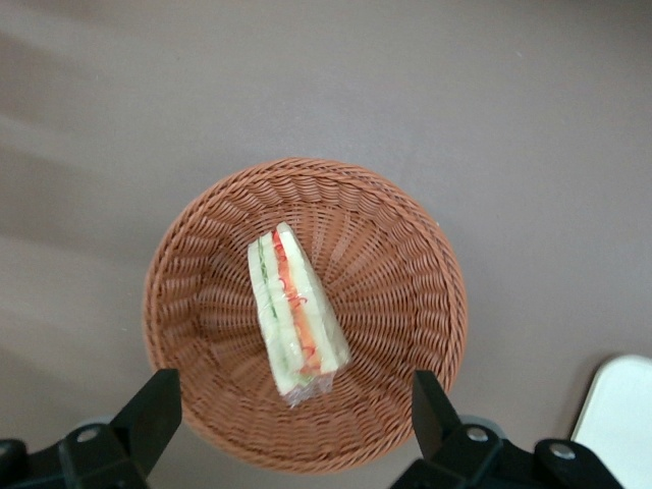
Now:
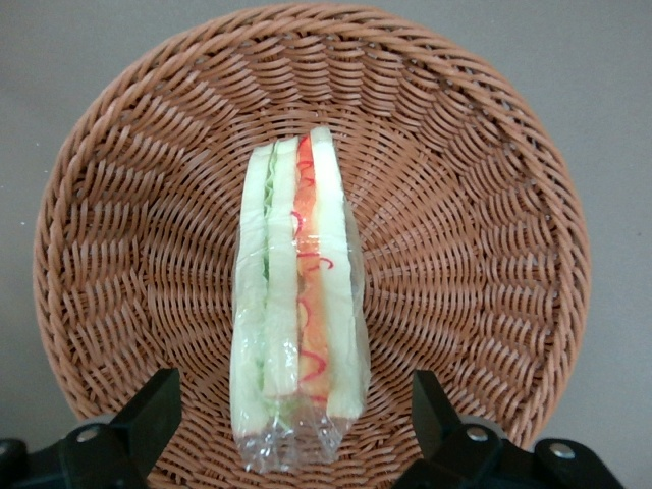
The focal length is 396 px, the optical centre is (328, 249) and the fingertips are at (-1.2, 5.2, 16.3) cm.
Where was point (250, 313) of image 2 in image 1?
[272, 337]
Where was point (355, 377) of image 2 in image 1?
[330, 350]
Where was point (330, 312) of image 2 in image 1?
[311, 324]
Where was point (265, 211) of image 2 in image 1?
[265, 282]
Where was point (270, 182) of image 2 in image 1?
[263, 264]
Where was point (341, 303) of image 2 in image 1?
[315, 317]
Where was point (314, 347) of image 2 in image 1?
[307, 343]
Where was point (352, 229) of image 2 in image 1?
[313, 277]
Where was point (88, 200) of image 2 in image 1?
[171, 280]
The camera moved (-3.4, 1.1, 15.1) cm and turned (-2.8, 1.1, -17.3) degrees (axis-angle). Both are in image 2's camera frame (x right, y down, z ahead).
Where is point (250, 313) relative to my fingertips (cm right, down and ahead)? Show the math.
Match in image 1: (272, 337)
Lens distortion: small
With the camera's turn undone = (272, 337) rotated by (2.8, -1.1, 17.3) degrees = (244, 296)
Parallax in y = 296 − 313 = -17 px
Pixels from centre = 296 − 249 = 47 px
Depth = (focal length × move down − pixels from centre × move ahead) / parallax = (396 × 1.1 − 47 × 15.1) / (-17) = (435.6 − 709.7) / (-17) = -274.1 / (-17) = 16.1 cm
Right of the camera = (x − centre x) × depth / focal length = (250 − 328) × 16.1 / 396 = -3.2 cm
Down from the camera = (y − centre y) × depth / focal length = (313 − 249) × 16.1 / 396 = 2.6 cm
Offset = (right, down, depth) − fingertips = (-3.2, 2.6, 16.1) − (-1.2, 5.2, 16.3) = (-2.0, -2.6, -0.2) cm
Would closing now pinch that exact spot? no
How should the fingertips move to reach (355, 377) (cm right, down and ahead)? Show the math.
Match in image 1: (330, 350)
Lens distortion: small
With the camera's turn undone = (330, 350) rotated by (2.8, -1.1, 17.3) degrees = (296, 325)
Parallax in x = 296 − 355 = -59 px
Pixels from centre = 296 − 328 = -32 px
Depth = (focal length × move right − pixels from centre × move ahead) / parallax = (396 × (-3.4) − (-32) × 15.1) / (-59) = (-1346.4 − (-483.2)) / (-59) = -863.2 / (-59) = 14.6 cm
Right of the camera = (x − centre x) × depth / focal length = (355 − 328) × 14.6 / 396 = 1.0 cm
Down from the camera = (y − centre y) × depth / focal length = (377 − 249) × 14.6 / 396 = 4.7 cm
Offset = (right, down, depth) − fingertips = (1.0, 4.7, 14.6) − (-1.2, 5.2, 16.3) = (2.2, -0.5, -1.7) cm
Would closing now pinch that exact spot? maybe
